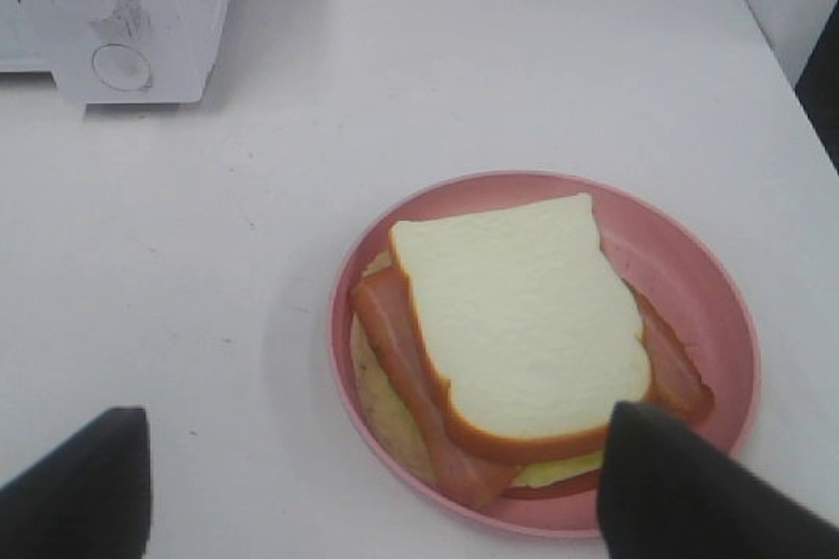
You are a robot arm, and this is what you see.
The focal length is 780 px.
how far is the sandwich at (517, 318) off the gripper centerline, left or right? I need it in inches. Return JSON. Count right as positive.
=> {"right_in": 3}
How deep is the round pink plate at (705, 288) relative to the fingertips, in the gripper's pointing direction? I need it in inches. Return JSON.
=> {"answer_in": 11}
Camera view: the round pink plate at (705, 288) left or right of the gripper? Return JSON.
=> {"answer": "right"}
